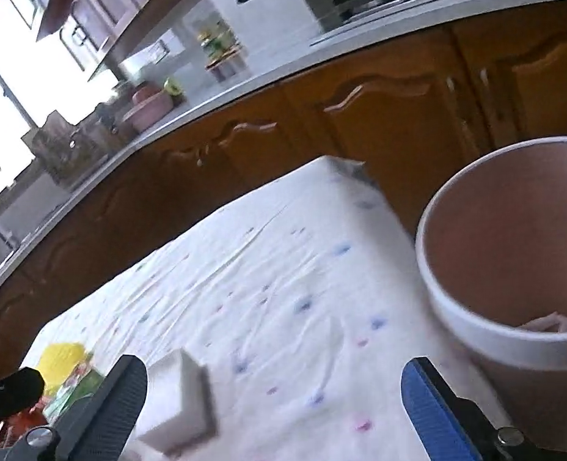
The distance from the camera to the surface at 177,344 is 0.359 metres.
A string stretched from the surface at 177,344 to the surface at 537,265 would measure 0.377 metres.
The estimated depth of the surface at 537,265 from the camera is 0.318 metres.
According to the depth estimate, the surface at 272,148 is 1.064 metres from the camera.
